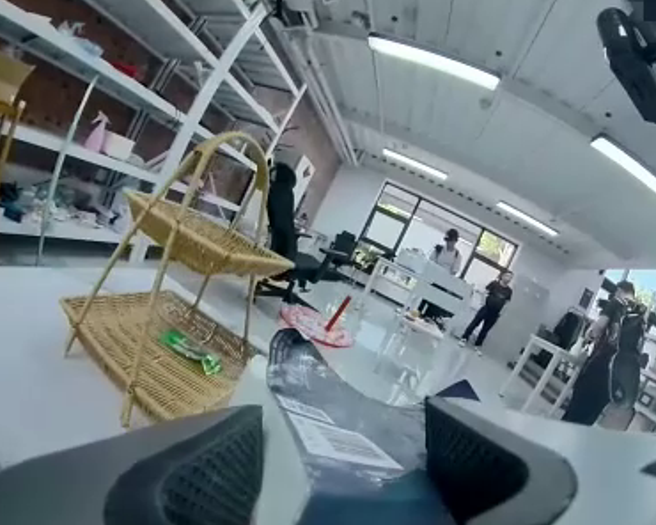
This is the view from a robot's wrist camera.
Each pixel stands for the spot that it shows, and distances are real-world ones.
d(the point at (234,29), the point at (538,144)):
3.41 m
viewer distance to the point at (385,236):
4.61 m
farther from camera (the point at (543,250) vs the point at (513,71)):
The point at (543,250)
the point at (538,144) vs the point at (369,121) farther:
The point at (369,121)
the point at (369,121) distance from the point at (513,71):
2.35 m
